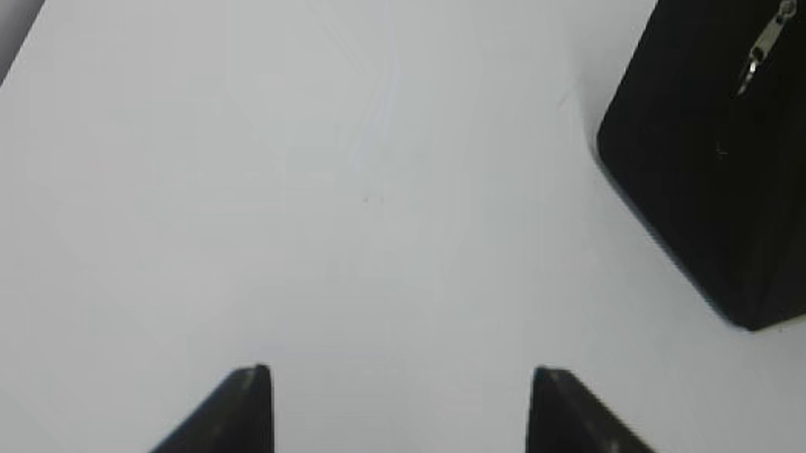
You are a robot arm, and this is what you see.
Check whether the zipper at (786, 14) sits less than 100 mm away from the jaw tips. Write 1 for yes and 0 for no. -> 0
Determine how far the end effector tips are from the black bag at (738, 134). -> 295 mm
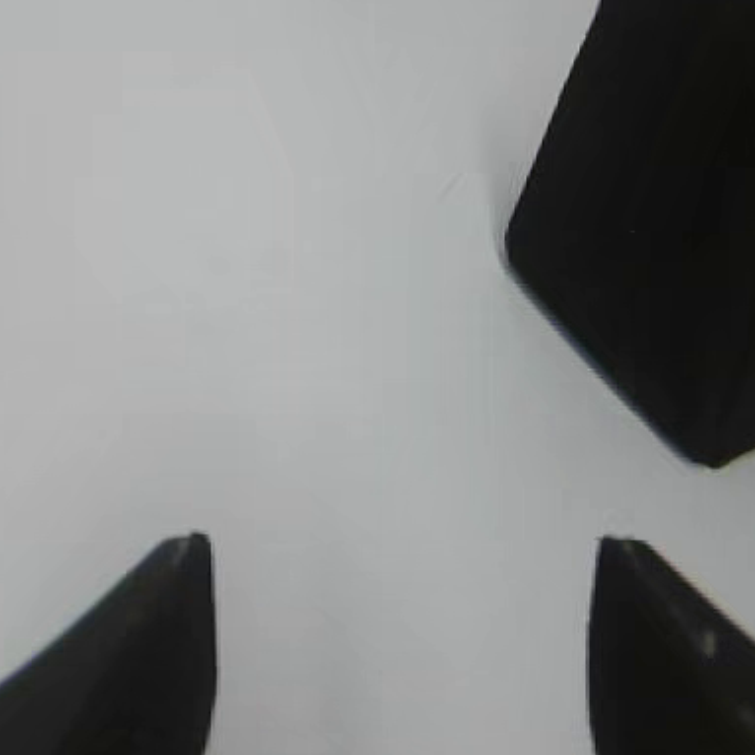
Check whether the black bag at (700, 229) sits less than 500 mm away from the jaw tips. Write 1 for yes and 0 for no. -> 1
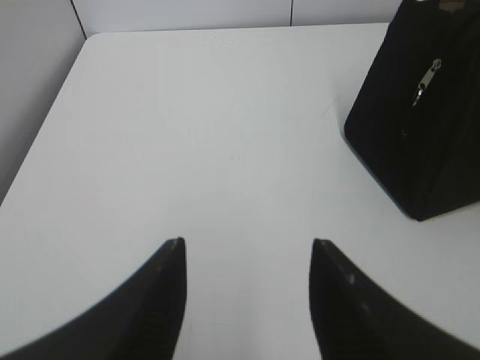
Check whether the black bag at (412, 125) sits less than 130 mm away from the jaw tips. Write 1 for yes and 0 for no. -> 0
